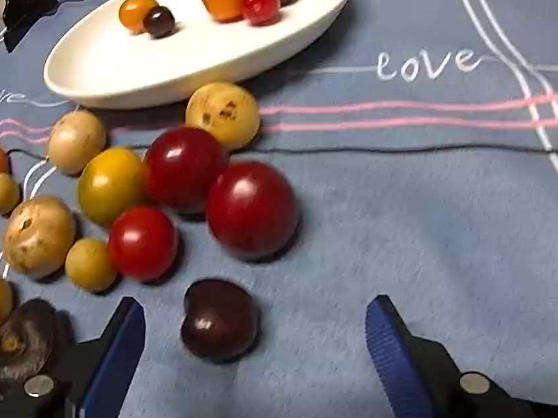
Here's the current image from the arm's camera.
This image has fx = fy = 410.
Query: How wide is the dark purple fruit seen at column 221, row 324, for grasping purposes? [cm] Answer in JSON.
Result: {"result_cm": 2.6}
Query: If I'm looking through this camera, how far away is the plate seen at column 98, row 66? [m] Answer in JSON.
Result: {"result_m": 0.322}
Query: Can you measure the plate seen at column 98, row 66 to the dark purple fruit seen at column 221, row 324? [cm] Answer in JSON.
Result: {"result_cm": 27.4}
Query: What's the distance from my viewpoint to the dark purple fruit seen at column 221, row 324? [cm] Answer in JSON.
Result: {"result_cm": 13.6}
